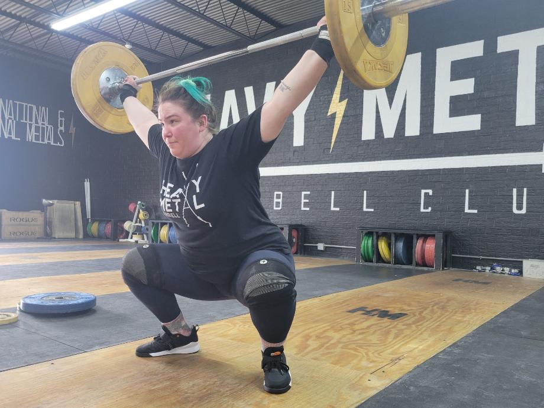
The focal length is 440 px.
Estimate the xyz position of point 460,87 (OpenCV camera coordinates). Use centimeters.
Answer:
(207, -128, 484)

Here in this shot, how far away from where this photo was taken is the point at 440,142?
496 centimetres

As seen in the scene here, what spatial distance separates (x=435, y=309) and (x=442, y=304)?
0.21m

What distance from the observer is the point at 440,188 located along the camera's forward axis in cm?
494

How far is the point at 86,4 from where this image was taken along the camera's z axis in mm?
6145

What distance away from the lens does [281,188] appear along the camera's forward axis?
6395 millimetres

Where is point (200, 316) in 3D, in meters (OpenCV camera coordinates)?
(-0.37, 0.59, 2.30)

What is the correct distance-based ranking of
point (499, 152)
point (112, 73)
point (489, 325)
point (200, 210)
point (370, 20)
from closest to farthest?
1. point (200, 210)
2. point (370, 20)
3. point (489, 325)
4. point (112, 73)
5. point (499, 152)

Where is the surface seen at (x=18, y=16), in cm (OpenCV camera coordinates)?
(-380, -281, 658)

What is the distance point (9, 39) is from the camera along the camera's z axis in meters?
7.43

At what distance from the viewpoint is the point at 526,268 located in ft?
14.1

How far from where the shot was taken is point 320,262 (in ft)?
17.1

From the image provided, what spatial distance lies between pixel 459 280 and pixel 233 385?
10.2 ft

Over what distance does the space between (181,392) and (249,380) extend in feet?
0.74

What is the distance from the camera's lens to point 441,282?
3730 millimetres

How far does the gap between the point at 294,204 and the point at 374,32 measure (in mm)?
4536

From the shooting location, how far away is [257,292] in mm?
1273

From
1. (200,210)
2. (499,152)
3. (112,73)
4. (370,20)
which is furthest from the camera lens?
(499,152)

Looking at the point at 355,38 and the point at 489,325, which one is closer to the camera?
the point at 355,38

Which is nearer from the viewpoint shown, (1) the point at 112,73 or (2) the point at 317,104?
(1) the point at 112,73

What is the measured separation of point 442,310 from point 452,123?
2941 millimetres

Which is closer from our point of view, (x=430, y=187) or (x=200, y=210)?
(x=200, y=210)

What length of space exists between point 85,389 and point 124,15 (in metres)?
6.25
